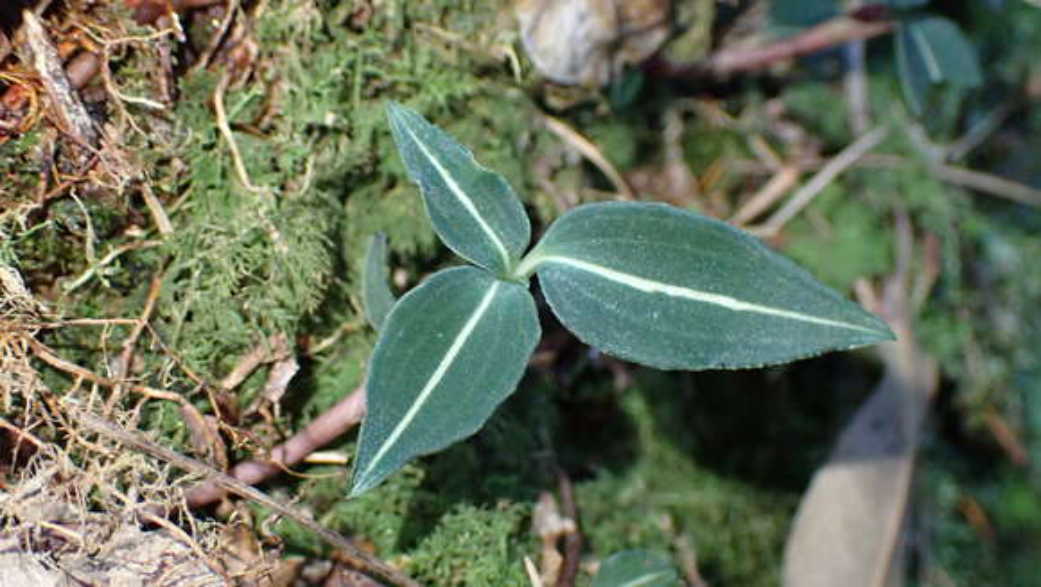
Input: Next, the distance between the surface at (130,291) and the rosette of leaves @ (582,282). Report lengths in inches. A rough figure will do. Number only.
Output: 2
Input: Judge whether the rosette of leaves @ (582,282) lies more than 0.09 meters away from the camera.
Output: Yes.
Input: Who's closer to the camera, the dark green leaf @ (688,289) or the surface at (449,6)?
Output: dark green leaf @ (688,289)
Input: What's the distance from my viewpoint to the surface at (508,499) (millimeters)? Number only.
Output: 161
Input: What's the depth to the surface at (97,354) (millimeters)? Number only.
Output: 149
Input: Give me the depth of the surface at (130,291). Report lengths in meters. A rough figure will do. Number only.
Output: 0.15
